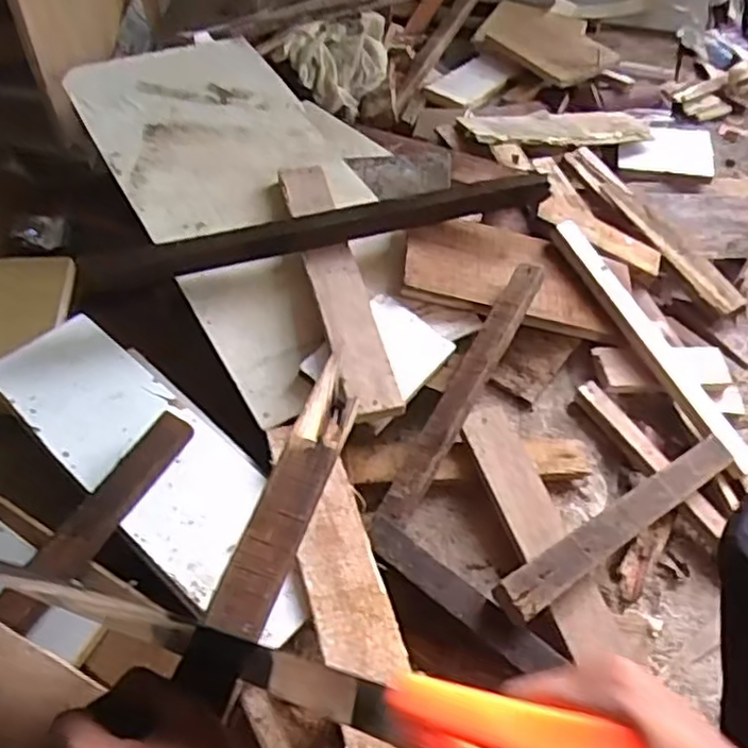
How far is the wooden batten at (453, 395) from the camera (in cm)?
72.9
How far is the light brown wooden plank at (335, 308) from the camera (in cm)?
76.4
